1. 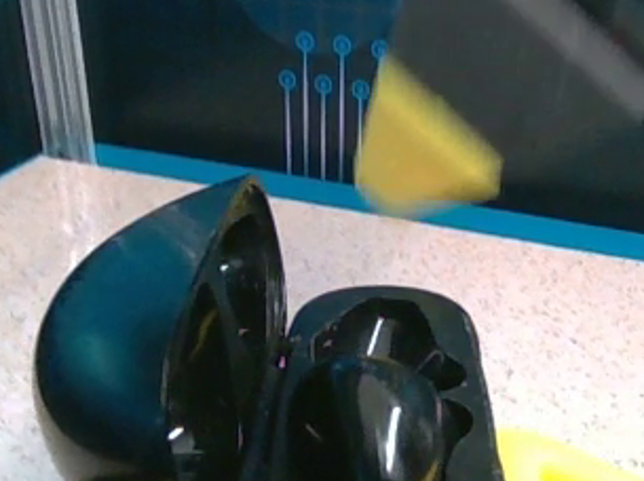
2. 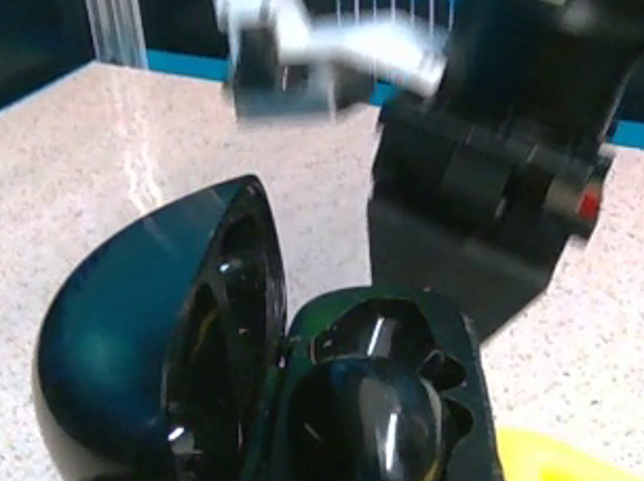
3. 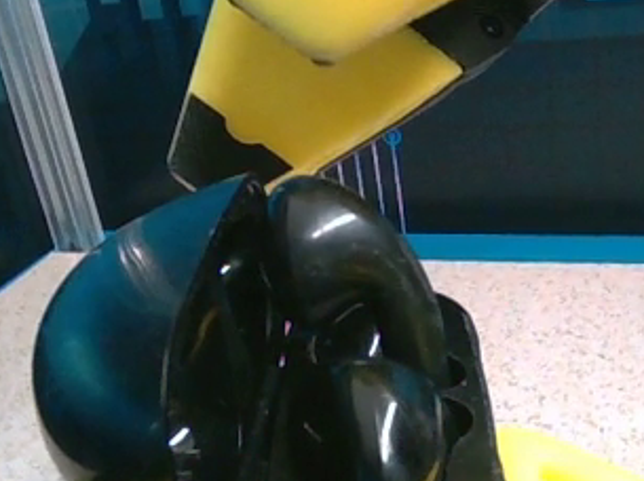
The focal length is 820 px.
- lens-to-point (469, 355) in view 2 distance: 82 millimeters
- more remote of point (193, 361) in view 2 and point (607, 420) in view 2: Point (607, 420) in view 2
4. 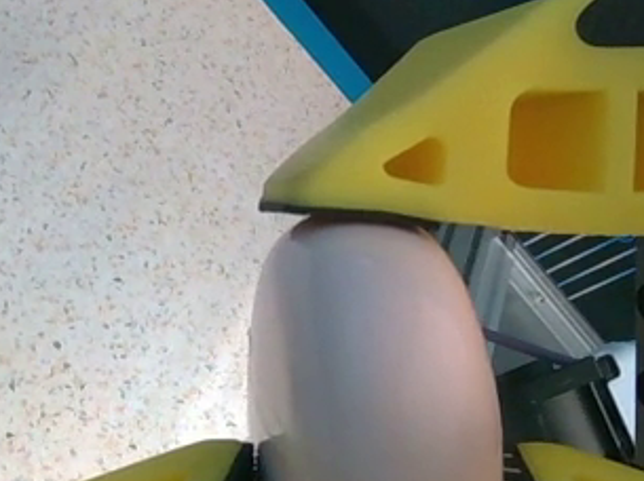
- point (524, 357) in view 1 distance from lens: 534 millimeters
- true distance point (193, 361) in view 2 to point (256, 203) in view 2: 27 millimeters
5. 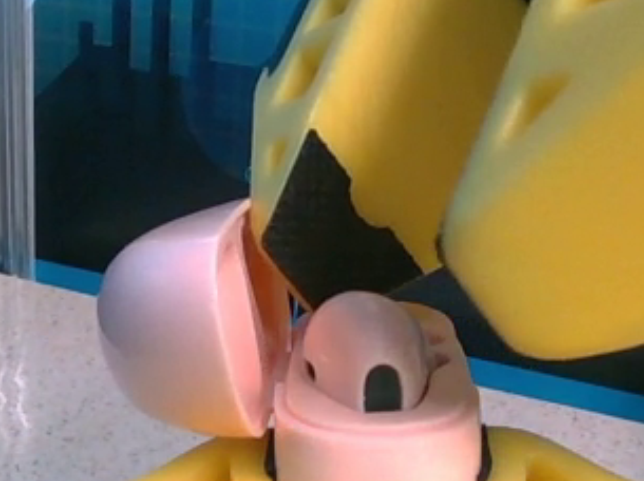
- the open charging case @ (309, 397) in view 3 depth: 66 millimeters
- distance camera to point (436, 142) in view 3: 723 millimeters
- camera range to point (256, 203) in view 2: 88 millimeters
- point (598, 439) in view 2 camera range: 387 millimeters
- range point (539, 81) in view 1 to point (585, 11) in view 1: 18 millimeters
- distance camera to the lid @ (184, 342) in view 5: 77 millimeters
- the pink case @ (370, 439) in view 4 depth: 72 millimeters
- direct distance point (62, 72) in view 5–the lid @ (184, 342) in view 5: 818 millimeters
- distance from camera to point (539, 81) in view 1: 167 millimeters
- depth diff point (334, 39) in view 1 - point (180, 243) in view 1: 660 millimeters
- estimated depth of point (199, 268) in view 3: 66 millimeters
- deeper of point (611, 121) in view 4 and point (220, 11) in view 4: Point (220, 11) in view 4
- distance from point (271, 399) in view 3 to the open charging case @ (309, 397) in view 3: 7 millimeters
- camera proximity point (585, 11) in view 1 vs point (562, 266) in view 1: Point (585, 11) in view 1
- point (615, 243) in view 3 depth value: 685 millimeters
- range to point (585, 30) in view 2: 216 millimeters
